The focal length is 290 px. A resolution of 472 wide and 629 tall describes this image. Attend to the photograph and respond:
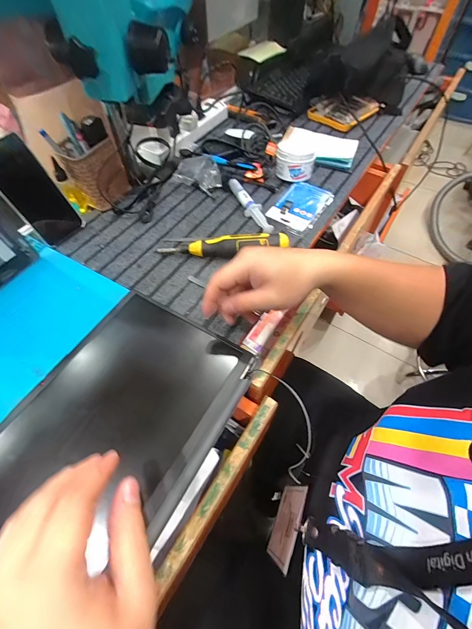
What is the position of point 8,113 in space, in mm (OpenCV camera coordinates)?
(-724, -639, 939)

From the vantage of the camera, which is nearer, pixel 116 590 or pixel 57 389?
pixel 116 590

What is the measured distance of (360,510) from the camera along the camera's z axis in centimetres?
30.2

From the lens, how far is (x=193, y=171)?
601 mm

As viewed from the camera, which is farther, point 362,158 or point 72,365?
point 362,158

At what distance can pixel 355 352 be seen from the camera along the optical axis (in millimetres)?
1226

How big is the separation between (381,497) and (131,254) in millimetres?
487

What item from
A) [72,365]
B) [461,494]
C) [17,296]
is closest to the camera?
[461,494]

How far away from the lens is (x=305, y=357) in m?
1.326

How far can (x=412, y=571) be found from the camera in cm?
21.5

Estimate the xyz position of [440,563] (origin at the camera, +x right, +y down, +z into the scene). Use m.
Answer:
(0.143, 0.173, 0.206)

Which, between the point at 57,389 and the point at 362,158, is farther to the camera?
the point at 362,158

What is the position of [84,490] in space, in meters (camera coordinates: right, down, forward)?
(-0.096, 0.111, 0.187)

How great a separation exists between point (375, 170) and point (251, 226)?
35.5 centimetres

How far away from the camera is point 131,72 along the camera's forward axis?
0.386 m

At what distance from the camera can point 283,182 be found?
2.025ft

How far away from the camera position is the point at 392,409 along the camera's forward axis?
33.4 cm

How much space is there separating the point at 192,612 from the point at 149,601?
360 mm

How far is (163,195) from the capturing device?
605mm

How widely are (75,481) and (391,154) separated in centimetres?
108.6

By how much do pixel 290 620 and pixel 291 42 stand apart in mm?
1335

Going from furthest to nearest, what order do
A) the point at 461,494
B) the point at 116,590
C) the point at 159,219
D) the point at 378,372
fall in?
1. the point at 378,372
2. the point at 159,219
3. the point at 461,494
4. the point at 116,590

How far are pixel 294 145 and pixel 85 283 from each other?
597 millimetres
